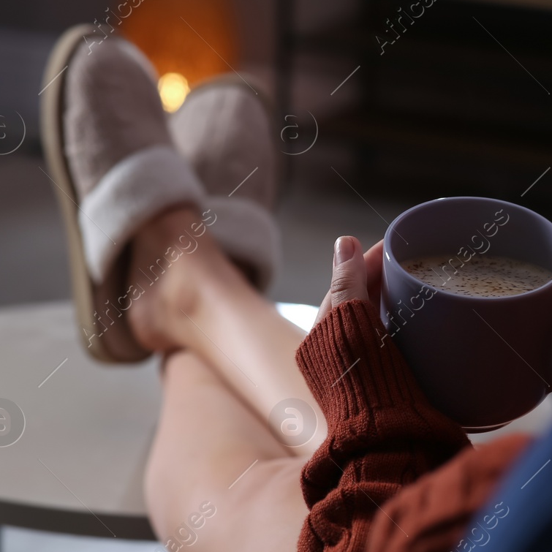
The fluffy beige slipper at x=107, y=175 lies at roughly 1211 mm from the camera.
The lavender ceramic mug at x=480, y=330 lies at roughly 772 mm from the camera.
The warm glowing lamp at x=180, y=14 lies at roughly 2405 mm from the camera.
Pixel x=335, y=542 lies at roughly 768 mm from the camera.
Pixel x=72, y=72 lies at roughly 1253 mm from the camera.
Pixel x=507, y=239 lies at roughly 810 mm from the camera.
From the lens, pixel x=368, y=340 is about 792 mm away.
